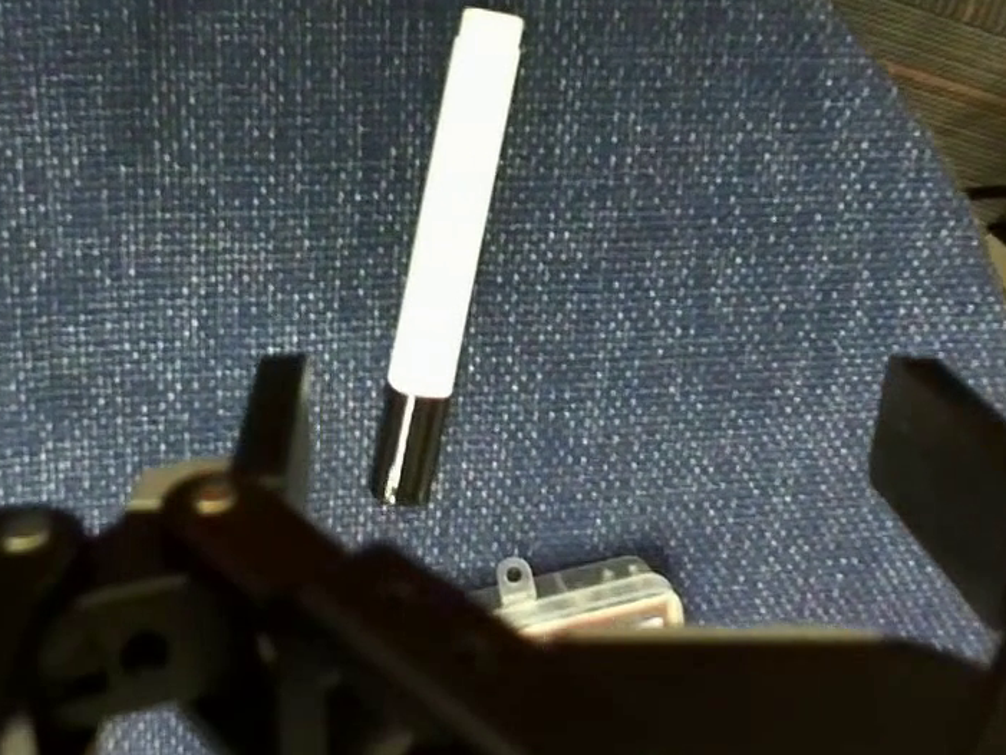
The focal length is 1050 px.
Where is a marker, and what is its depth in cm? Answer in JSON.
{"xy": [481, 66], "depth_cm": 26.7}
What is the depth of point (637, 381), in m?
0.31
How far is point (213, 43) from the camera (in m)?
0.27
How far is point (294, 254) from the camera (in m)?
0.29
